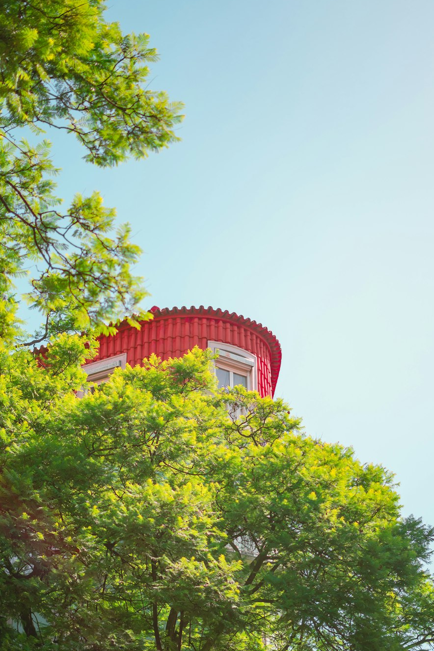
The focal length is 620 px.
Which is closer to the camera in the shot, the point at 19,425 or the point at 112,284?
the point at 112,284

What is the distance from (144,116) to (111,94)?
0.50 metres

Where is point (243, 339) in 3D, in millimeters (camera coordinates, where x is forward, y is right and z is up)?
(22007, 933, -500)

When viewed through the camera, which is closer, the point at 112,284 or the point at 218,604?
the point at 112,284

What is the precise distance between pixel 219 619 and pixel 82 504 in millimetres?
2905

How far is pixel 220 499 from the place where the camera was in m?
12.3

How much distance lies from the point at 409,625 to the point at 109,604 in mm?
5710

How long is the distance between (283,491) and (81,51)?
27.4 ft

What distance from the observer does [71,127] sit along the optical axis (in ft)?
26.8

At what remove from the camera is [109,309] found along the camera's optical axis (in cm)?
743

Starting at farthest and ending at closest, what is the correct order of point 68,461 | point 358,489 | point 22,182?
point 358,489
point 68,461
point 22,182

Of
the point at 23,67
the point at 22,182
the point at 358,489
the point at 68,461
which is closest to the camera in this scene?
the point at 23,67

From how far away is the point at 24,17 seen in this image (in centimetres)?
664

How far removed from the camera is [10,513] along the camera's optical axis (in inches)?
393

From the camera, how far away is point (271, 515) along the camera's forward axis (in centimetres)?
1170

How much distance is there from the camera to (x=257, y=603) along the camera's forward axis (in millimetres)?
10179

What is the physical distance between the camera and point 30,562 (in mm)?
9977

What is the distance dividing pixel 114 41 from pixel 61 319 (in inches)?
362

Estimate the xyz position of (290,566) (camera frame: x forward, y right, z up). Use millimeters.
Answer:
(10994, 1301, -4275)

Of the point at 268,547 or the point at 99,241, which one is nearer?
the point at 99,241

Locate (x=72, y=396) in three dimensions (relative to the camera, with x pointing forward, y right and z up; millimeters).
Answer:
(12825, -3009, -1491)

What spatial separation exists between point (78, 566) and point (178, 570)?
161 cm

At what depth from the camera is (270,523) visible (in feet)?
37.7
